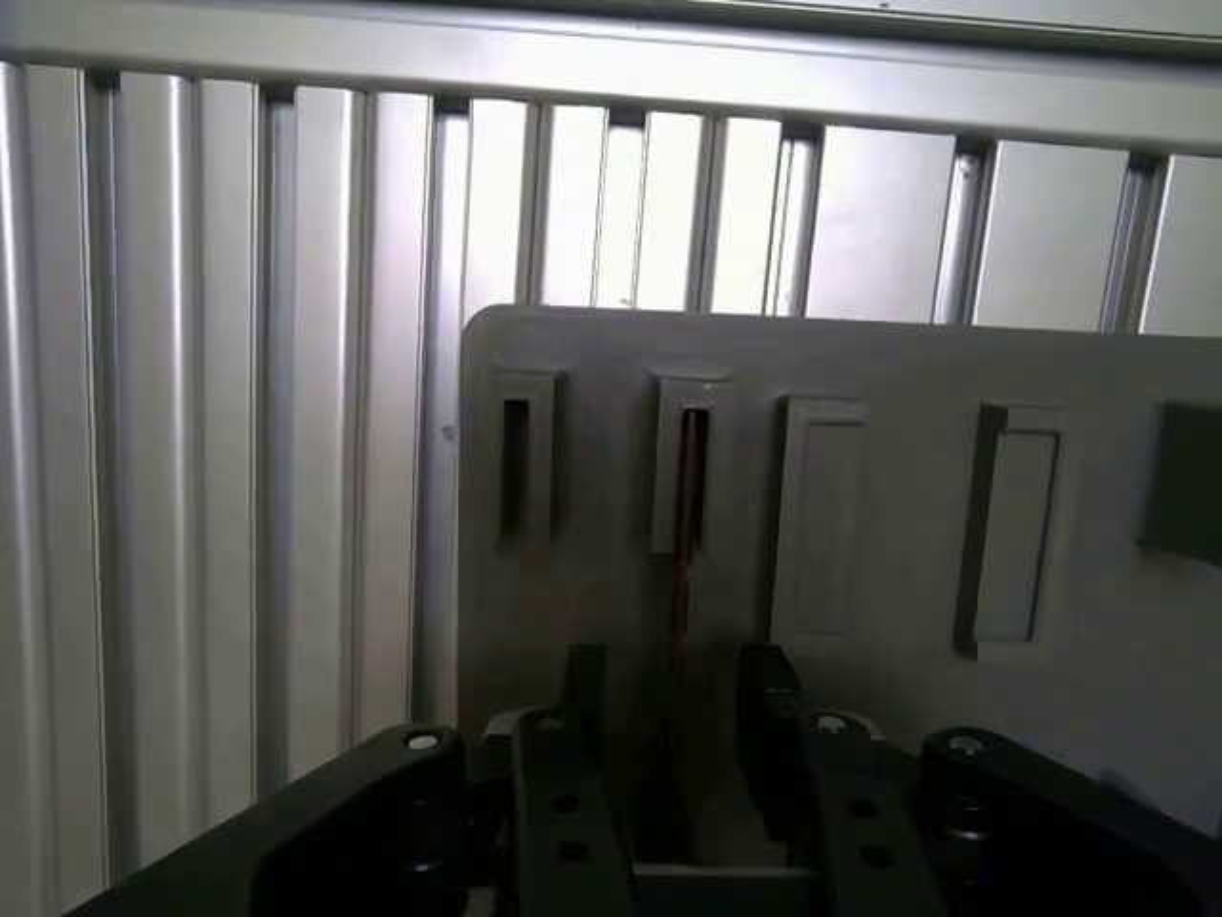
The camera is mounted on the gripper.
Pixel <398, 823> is 8.9 centimetres above the table.
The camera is 17.8 centimetres above the table.
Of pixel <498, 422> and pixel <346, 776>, pixel <498, 422> is lower.
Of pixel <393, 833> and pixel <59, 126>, pixel <393, 833> is higher.
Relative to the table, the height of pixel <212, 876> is 11.1 centimetres.
